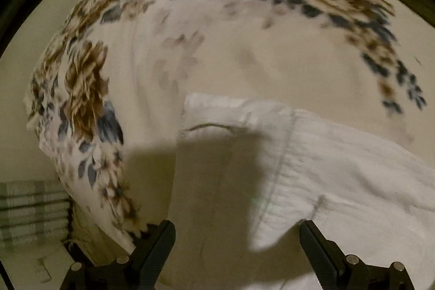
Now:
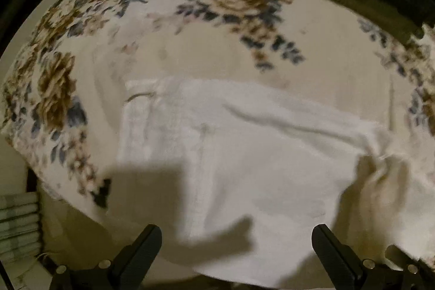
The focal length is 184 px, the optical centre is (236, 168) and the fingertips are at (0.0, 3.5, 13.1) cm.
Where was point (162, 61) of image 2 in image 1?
[245, 68]
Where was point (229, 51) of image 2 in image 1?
[347, 71]
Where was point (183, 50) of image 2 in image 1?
[279, 56]
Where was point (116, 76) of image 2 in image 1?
[166, 81]
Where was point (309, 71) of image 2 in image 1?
[433, 123]
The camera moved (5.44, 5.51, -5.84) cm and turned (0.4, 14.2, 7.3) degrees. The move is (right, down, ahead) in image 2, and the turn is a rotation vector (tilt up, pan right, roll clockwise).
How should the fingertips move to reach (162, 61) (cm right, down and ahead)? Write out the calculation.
Match in image 1: (245, 68)
Lens distortion: too large to triangulate
Estimated depth ≈ 18.1 cm
Right of the camera ≈ -8.9 cm
Down from the camera ≈ -12.9 cm
Offset = (right, down, depth) - fingertips = (-8.9, -12.9, 18.1) - (0.0, 3.5, 13.1) = (-8.9, -16.4, 5.0) cm
Between the fingers? no
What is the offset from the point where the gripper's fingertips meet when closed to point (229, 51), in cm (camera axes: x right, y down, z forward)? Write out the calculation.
Match in image 1: (347, 71)
Lens distortion: too large to triangulate
Estimated depth ≈ 18.2 cm
Right of the camera ≈ -0.9 cm
Down from the camera ≈ -13.6 cm
Offset = (right, down, depth) - fingertips = (-0.9, -13.6, 18.2) - (0.0, 3.5, 13.1) = (-0.9, -17.1, 5.1) cm
Between the fingers? no
